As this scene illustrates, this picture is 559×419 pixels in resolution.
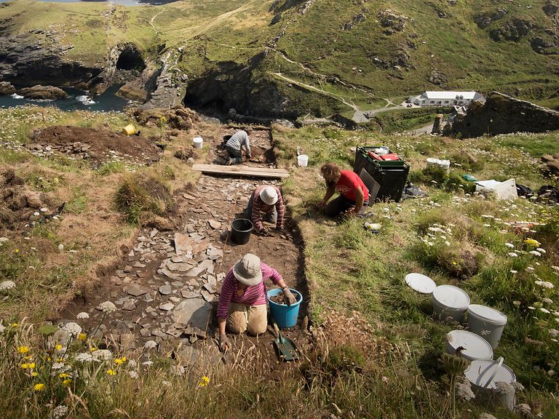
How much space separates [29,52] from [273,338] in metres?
86.9

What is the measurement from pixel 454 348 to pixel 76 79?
81.2 m

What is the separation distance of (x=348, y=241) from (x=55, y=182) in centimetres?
650

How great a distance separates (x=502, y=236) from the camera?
667cm

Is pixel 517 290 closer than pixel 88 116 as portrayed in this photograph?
Yes

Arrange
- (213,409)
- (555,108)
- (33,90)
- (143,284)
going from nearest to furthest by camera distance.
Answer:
(213,409) < (143,284) < (555,108) < (33,90)

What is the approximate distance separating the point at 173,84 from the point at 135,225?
64.5 metres

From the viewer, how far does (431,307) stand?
5189 millimetres

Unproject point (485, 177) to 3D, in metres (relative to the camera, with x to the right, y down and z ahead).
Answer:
(6.14, -0.96, 11.26)

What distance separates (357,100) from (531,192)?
58147mm

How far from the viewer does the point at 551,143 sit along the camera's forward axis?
15.1 meters

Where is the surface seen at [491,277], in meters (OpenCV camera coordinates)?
(3.12, 1.01, 5.55)

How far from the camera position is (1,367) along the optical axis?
235 centimetres

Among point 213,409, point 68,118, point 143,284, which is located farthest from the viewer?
point 68,118

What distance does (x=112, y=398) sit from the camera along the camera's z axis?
2311mm

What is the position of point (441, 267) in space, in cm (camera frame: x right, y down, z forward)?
(262, 95, 603)

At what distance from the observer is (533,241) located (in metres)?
5.70

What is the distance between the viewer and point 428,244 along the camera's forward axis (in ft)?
20.7

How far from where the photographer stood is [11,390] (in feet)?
7.12

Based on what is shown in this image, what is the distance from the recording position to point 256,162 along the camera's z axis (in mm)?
12601

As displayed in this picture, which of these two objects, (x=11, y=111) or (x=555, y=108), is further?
(x=555, y=108)

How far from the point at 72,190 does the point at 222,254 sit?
3.81 m

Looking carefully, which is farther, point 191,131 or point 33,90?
point 33,90
